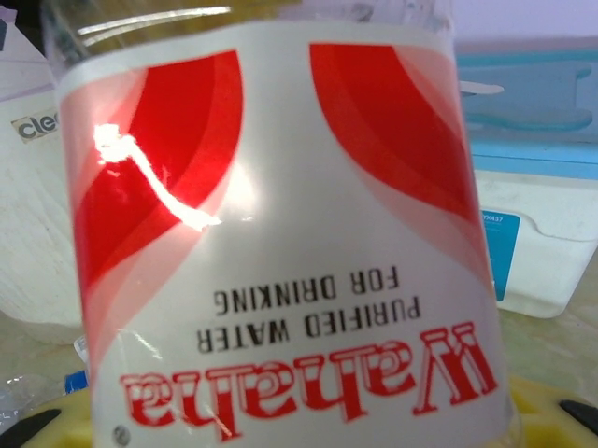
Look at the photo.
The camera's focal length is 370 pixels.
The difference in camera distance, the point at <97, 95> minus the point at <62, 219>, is -26.4 centimetres.
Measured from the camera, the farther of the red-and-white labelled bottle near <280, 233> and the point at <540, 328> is the point at <540, 328>.
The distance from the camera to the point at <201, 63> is 5.5 centimetres.
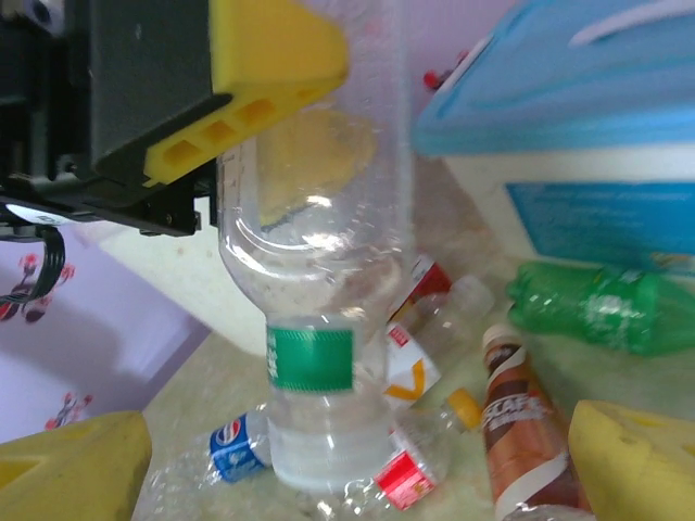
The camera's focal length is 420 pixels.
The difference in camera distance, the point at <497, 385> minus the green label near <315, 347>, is 18.8 centimetres.
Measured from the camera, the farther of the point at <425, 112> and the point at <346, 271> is the point at <425, 112>.
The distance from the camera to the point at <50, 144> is 11.1 centimetres.
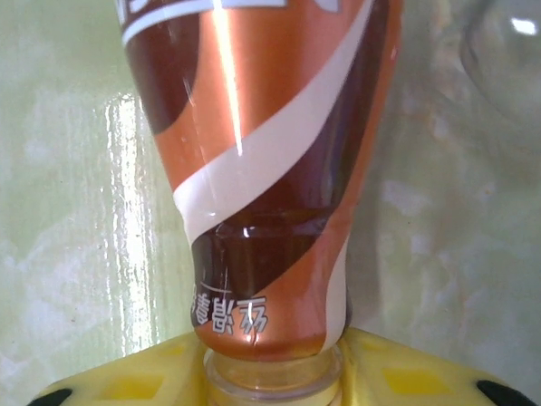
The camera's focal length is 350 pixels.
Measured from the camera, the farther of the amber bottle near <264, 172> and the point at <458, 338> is the point at <458, 338>.
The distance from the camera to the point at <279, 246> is 6.5 centimetres.
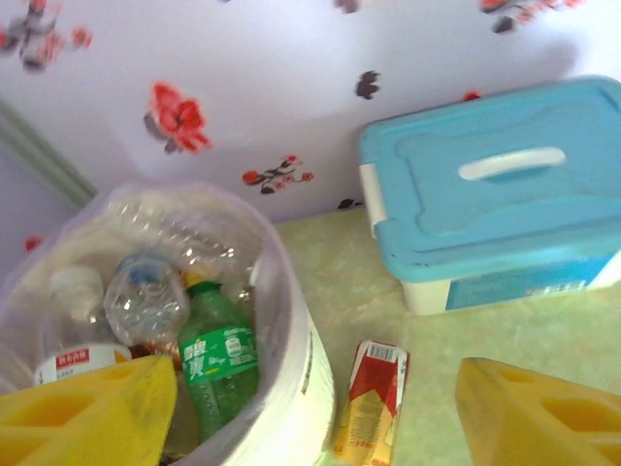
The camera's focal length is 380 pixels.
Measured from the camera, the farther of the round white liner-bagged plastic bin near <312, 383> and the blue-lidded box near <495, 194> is the blue-lidded box.
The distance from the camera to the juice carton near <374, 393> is 43.5 centimetres.
